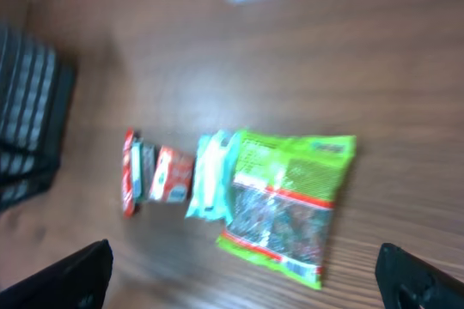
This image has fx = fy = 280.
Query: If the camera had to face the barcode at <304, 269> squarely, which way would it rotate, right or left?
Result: right
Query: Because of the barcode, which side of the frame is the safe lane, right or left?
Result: left
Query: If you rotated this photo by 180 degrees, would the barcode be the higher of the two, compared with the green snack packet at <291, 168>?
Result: yes
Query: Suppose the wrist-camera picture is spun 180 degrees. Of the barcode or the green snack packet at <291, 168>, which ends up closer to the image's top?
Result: the barcode
